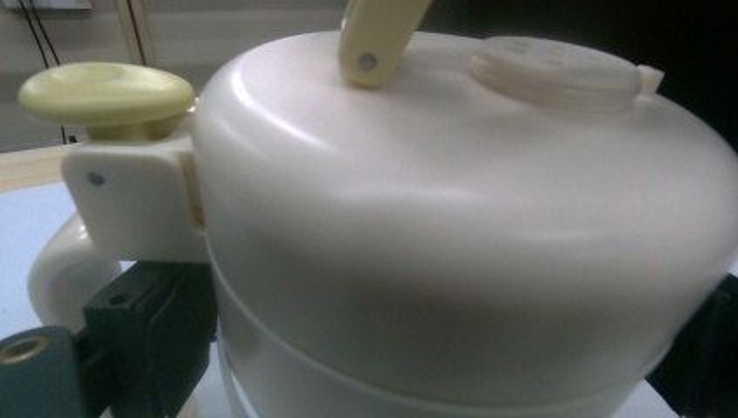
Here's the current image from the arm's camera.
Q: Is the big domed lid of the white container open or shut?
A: The domed lid is shut.
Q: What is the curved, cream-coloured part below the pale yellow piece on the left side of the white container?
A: A handle
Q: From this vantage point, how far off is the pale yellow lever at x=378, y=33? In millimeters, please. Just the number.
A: 58
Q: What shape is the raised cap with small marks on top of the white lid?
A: Round
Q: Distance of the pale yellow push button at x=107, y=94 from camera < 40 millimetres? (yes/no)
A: no
